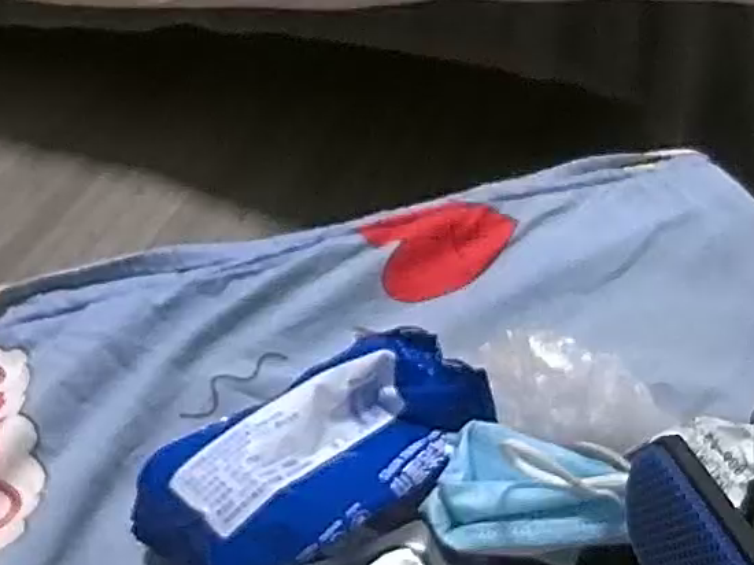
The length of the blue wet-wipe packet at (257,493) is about 15 cm.
